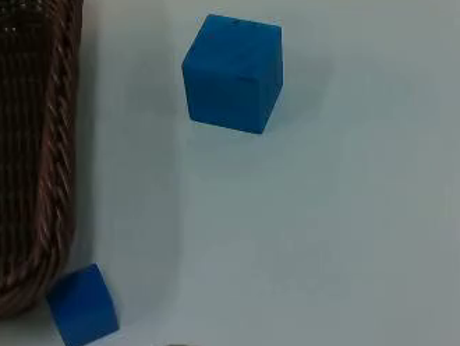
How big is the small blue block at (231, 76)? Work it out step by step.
Actual size: about 6.6 cm
Edges: (222, 125), (242, 20)
Size in the image = sqrt((242 - 222)^2 + (125 - 20)^2) = 107 px
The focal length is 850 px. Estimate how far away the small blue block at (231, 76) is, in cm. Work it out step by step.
Depth = focal length * actual size / size in the image = 850 * 6.6 / 107 = 52.4 cm
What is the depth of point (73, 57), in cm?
50.2
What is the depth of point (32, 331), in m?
0.448
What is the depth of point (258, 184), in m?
0.505
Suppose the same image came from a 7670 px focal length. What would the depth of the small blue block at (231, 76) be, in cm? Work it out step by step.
Depth = focal length * actual size / size in the image = 7670 * 6.6 / 107 = 473.1 cm
